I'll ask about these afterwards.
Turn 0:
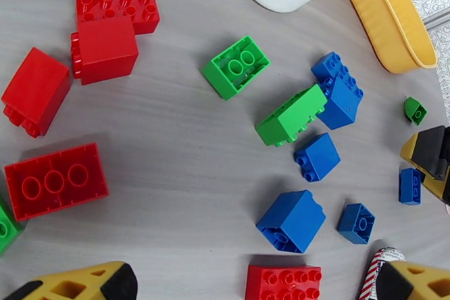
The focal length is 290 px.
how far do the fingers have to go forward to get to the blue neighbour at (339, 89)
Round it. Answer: about 21 cm
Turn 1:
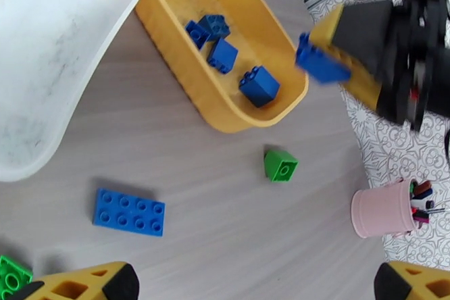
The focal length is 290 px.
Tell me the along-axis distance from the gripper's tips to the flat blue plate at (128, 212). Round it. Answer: about 11 cm
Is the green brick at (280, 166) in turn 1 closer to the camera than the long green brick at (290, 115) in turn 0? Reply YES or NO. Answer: NO
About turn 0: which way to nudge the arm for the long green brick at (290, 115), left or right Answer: right
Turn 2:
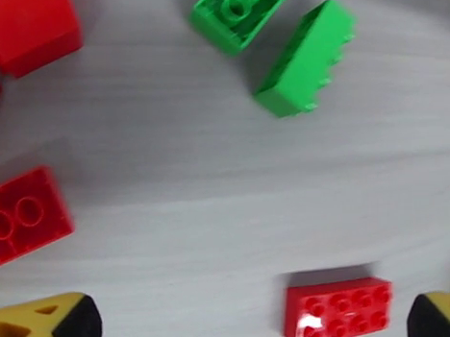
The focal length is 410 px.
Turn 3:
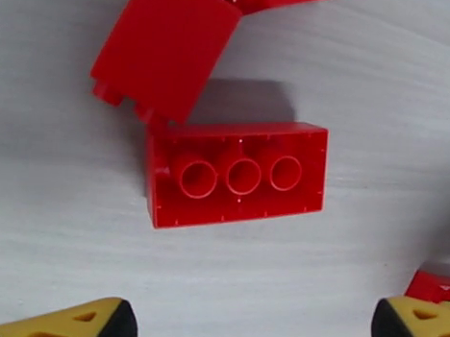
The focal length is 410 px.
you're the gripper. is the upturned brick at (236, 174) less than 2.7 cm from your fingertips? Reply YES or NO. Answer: NO
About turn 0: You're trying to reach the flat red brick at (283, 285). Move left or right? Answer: right
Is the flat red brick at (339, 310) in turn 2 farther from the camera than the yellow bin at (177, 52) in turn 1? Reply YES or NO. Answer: NO
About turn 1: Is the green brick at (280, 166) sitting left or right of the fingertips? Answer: right
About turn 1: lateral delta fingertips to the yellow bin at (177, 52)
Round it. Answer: left 7 cm
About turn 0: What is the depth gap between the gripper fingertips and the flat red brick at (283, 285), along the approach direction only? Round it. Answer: about 7 cm
